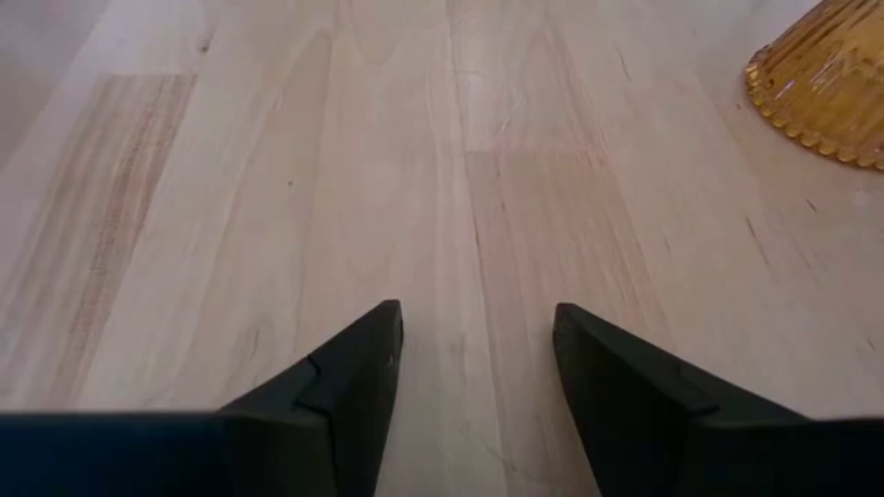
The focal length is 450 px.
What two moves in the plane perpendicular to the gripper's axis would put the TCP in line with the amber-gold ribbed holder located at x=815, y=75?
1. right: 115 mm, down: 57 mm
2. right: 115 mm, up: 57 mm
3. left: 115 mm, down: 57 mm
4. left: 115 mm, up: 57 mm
2. right: 115 mm, up: 57 mm
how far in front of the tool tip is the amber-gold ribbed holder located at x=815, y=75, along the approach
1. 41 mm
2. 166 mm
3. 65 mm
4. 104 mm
3. 65 mm
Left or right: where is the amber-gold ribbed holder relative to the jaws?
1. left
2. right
2. right
